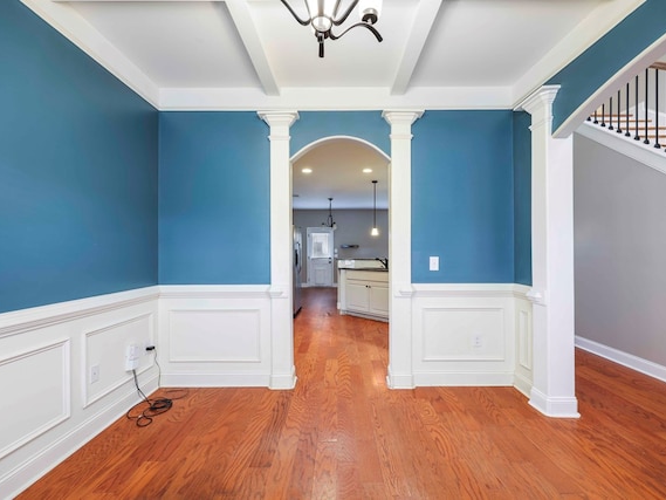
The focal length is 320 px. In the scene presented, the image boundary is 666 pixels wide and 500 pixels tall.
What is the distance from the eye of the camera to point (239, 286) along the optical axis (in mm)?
2787

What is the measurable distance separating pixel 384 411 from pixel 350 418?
0.28 m

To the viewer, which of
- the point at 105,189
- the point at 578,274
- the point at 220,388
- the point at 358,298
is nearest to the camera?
the point at 105,189

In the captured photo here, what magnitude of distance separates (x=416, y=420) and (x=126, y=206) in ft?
8.48

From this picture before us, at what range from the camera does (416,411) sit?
2351 mm

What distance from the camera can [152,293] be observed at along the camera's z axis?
8.72 feet

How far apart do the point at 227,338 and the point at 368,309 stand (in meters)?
3.28

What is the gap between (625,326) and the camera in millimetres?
3141

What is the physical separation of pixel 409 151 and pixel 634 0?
1.52m

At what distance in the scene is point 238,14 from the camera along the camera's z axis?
1.79 metres

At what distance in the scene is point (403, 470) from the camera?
1723 mm

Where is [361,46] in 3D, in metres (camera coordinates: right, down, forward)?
(0.19, -1.39, 2.19)

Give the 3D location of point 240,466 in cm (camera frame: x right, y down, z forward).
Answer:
(-51, 120, 177)

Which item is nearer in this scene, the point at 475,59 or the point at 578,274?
the point at 475,59

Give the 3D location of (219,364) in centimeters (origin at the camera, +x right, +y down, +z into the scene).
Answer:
(-99, 100, 280)

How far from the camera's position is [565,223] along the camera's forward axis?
2289 mm

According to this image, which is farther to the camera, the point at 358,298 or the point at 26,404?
the point at 358,298

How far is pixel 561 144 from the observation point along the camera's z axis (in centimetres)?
229

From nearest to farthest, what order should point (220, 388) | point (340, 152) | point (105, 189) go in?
1. point (105, 189)
2. point (220, 388)
3. point (340, 152)

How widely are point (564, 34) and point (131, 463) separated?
12.3 feet

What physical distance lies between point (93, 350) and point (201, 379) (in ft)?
3.16

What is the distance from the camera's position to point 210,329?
9.20ft

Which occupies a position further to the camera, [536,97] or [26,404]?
[536,97]
